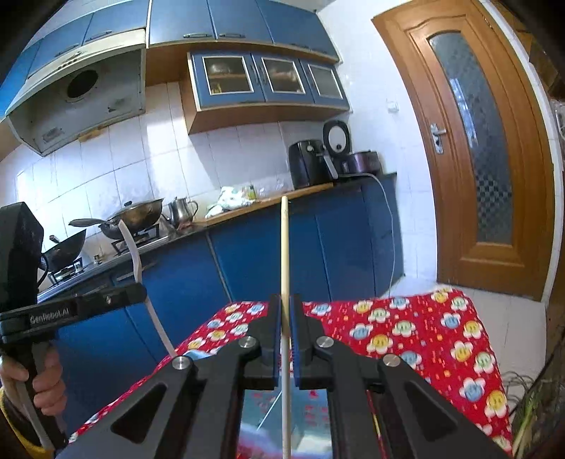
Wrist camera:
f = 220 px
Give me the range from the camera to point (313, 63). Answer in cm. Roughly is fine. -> 110 centimetres
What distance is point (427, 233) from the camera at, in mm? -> 1222 millimetres
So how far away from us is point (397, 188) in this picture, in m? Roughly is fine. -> 1.30 metres
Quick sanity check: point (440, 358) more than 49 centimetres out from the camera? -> No
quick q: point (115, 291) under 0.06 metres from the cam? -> No
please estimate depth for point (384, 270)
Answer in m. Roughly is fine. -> 1.31 metres
